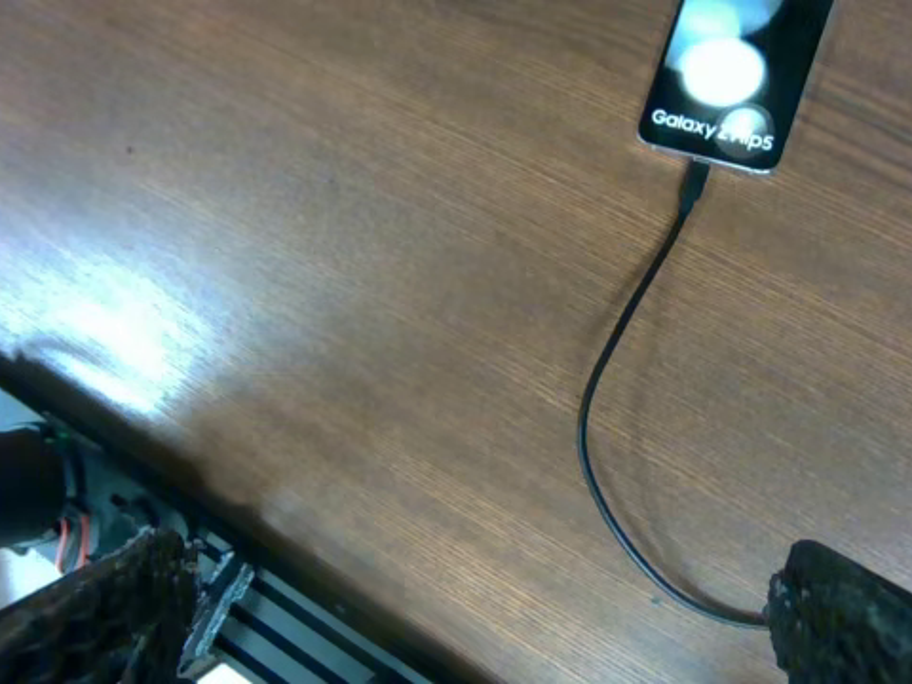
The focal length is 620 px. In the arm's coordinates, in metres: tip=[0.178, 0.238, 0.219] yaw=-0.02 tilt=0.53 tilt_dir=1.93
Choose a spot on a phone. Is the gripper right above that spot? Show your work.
Phone: at (743, 44)
Spot straight below the gripper: (587, 434)
Offset right in the image ≈ 0.079 m
Offset up in the image ≈ 0.195 m
Image right, in the arm's axes = (cos(yaw), sin(yaw)) = (cos(-0.02), sin(-0.02)) = (1.000, -0.020)
Image up, in the arm's axes = (-sin(yaw), cos(yaw)) = (0.020, 1.000)
Move = offset right × image right + offset up × image up = 0.079 × (1.000, -0.020) + 0.195 × (0.020, 1.000) = (0.083, 0.193) m
Target = tip + move = (0.178, 0.238) + (0.083, 0.193) = (0.261, 0.431) m
Distance to move = √(0.083² + 0.193²) = 0.210 m
Lined up (within 0.02 m)? 0.210 ≥ 0.02, so no
